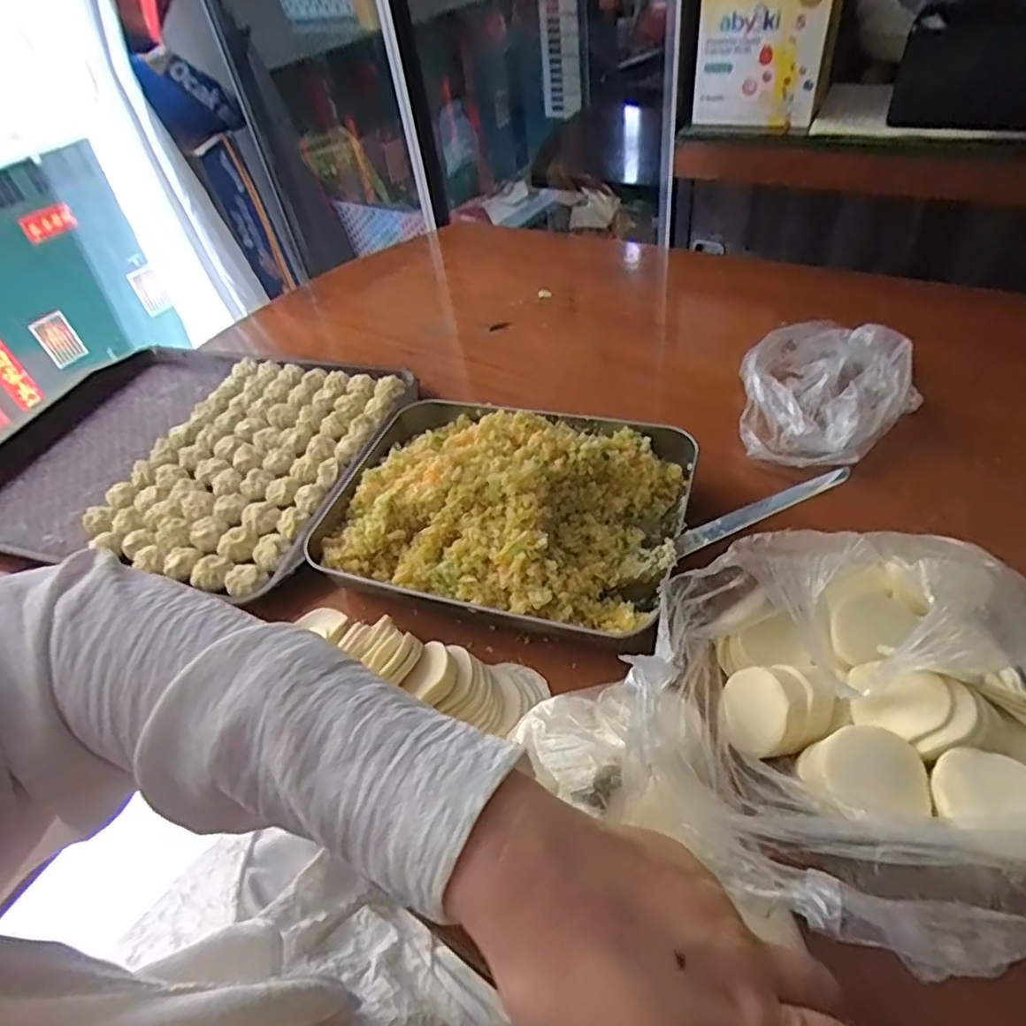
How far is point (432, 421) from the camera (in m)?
0.425
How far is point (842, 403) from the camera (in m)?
0.486
